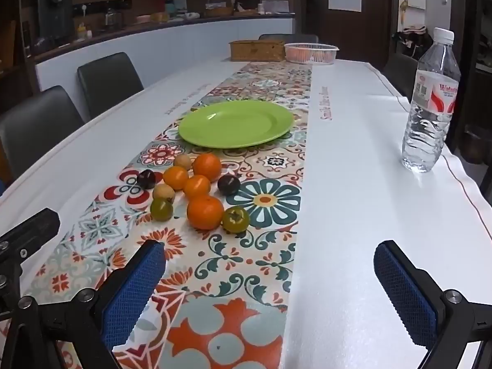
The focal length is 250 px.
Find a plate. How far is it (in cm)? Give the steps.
Location: (246, 122)
Opposite edges: (179, 127), (293, 121)
Apparent span = sqrt((293 - 179)^2 + (127 - 121)^2) = 114 px
True span ≈ 21.5 cm
Depth = focal length * true span / apparent span = 250 * 21.5 / 114 = 47.1 cm
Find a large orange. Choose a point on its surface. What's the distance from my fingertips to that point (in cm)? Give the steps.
Where the fingertips would meet: at (272, 235), depth ≈ 12.9 cm
Large orange: at (205, 210), depth ≈ 25.3 cm
Ahead = object depth - fingertip depth = 25.3 - 12.9 = 12.4 cm
Right of the fingertips ≈ -6.8 cm
Down from the fingertips ≈ 0.9 cm
Distance = sqrt(ahead^2 + right^2 + down^2) = sqrt(12.4^2 + (-6.8)^2 + 0.9^2) = 14.2 cm
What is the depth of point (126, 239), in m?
0.25
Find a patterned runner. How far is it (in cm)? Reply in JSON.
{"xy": [203, 349], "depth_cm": 15.5}
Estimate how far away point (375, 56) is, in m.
2.25
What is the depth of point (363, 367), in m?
0.14
